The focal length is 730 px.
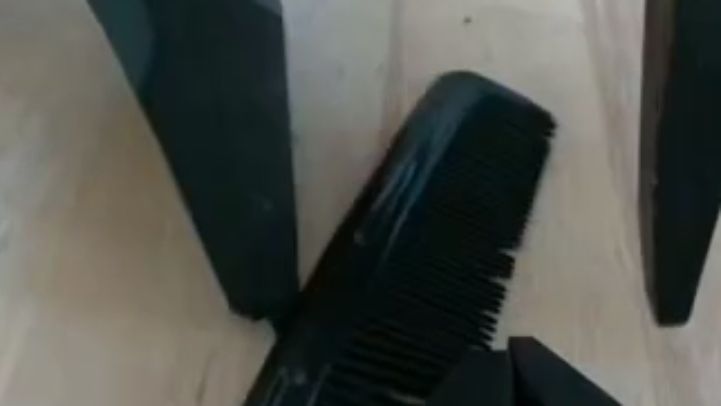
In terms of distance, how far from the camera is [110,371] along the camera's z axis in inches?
4.83

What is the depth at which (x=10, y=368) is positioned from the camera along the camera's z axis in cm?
12.2

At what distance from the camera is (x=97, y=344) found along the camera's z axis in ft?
0.412

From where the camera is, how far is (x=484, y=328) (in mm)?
131

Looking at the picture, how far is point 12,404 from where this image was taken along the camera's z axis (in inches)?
4.67

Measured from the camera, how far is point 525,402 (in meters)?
0.085

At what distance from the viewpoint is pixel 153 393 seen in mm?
121

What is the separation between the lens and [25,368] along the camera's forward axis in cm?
12.2

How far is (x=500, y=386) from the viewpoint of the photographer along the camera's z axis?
0.085 metres
